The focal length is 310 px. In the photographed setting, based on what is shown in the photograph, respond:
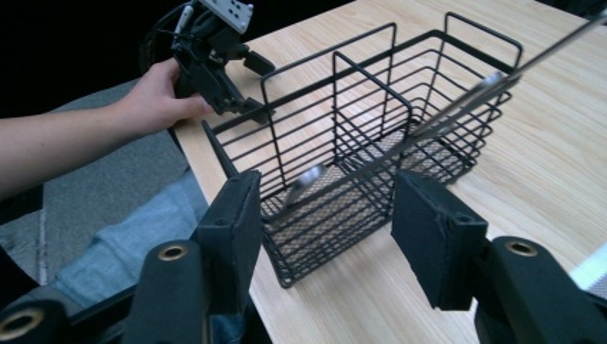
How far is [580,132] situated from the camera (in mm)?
334

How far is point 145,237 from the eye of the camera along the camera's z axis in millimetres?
355

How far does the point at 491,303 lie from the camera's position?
6.6cm

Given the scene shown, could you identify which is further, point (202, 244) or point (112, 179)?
point (112, 179)

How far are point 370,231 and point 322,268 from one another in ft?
0.176

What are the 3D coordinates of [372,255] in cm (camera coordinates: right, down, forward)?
(6.2, 7.3, 27.4)

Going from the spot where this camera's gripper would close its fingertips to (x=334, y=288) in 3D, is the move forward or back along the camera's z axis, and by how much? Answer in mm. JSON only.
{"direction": "forward", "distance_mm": 147}

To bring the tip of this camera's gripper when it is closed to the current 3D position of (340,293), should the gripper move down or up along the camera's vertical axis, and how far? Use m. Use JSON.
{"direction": "down", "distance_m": 0.091}

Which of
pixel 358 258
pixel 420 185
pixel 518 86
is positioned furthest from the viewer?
pixel 518 86

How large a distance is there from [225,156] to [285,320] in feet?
0.473

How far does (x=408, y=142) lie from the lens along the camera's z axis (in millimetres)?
179

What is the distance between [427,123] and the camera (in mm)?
168

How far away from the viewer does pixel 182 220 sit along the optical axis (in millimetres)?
366

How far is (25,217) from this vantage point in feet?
3.799

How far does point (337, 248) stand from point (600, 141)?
0.306m

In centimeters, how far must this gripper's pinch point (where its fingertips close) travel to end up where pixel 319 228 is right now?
18.5

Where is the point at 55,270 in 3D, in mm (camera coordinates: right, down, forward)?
(-822, 323, 1024)

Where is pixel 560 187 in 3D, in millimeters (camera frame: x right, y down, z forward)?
(249, 14, 297)

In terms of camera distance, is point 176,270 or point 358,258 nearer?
point 176,270

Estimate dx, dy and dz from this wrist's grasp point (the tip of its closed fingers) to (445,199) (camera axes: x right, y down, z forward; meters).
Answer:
(0.029, -0.001, -0.031)

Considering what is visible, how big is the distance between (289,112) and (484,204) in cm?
24.3

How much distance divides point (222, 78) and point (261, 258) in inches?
7.85

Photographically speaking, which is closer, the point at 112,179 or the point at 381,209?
the point at 381,209

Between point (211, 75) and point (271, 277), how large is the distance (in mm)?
215

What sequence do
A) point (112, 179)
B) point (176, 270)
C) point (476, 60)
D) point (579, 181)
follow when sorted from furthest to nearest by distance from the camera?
point (112, 179) → point (476, 60) → point (579, 181) → point (176, 270)

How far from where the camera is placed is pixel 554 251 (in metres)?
0.261

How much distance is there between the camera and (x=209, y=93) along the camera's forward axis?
337 millimetres
